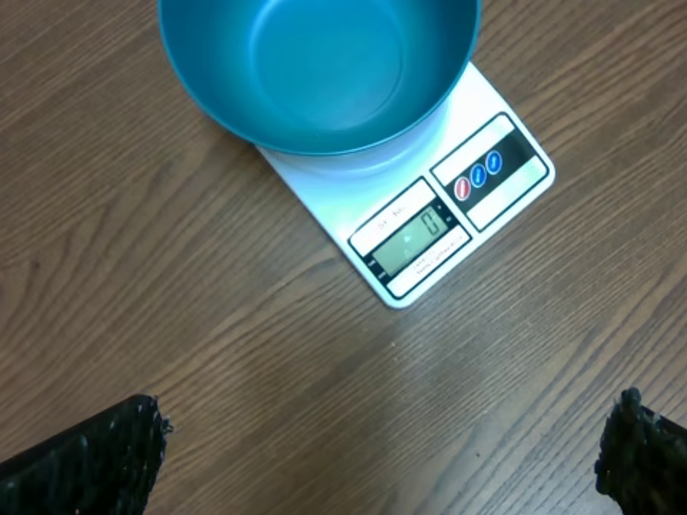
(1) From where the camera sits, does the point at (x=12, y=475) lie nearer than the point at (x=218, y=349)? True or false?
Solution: True
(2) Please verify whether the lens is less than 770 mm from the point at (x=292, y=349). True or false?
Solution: True
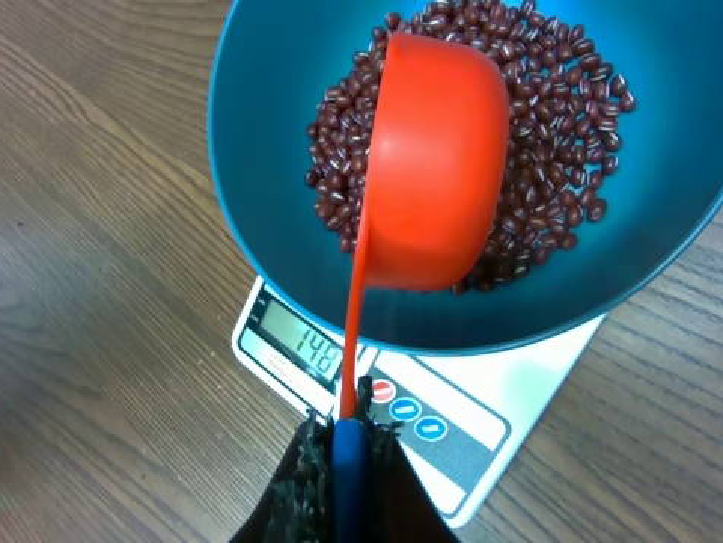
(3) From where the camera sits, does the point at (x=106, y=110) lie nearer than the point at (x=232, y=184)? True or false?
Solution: False
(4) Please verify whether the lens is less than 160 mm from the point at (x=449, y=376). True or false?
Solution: False
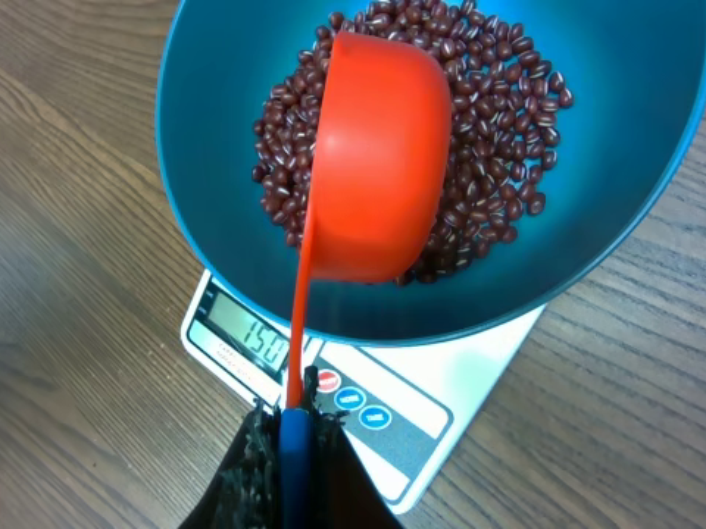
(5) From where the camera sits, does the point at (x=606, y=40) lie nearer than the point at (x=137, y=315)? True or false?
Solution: True
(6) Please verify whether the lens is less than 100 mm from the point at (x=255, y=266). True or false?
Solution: False
